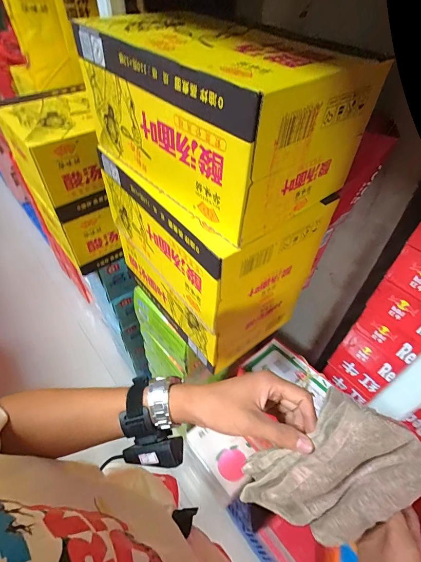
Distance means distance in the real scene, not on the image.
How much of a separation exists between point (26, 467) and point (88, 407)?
0.078 meters

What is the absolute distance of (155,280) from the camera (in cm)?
73.6

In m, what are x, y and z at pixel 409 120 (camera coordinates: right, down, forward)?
(0.365, -0.293, 0.562)

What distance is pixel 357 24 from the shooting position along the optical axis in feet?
1.864

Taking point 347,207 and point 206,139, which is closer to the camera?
point 206,139

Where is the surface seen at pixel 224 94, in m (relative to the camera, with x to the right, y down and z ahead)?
(0.015, -0.193, 0.317)

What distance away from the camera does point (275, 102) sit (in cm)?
30.6

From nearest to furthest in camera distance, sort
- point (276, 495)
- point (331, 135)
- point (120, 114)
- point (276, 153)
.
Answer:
point (276, 495), point (276, 153), point (331, 135), point (120, 114)

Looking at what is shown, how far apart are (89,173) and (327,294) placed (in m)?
0.777

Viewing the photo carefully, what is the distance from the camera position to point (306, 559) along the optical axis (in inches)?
38.89

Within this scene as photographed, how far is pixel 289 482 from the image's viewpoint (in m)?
0.312

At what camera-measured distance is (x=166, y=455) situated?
36.0 cm

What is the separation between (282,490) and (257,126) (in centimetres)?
37.0

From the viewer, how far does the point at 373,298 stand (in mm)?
726

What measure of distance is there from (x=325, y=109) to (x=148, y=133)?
246mm

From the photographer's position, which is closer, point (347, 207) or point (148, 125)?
point (148, 125)

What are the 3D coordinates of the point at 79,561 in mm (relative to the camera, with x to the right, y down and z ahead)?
(-98, 210, 230)

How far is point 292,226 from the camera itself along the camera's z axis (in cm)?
49.9

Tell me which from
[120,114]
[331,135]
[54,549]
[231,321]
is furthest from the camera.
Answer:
[231,321]

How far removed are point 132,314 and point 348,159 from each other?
90.9 cm

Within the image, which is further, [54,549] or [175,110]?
[175,110]

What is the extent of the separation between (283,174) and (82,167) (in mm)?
502

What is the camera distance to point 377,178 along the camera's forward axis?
65.0cm
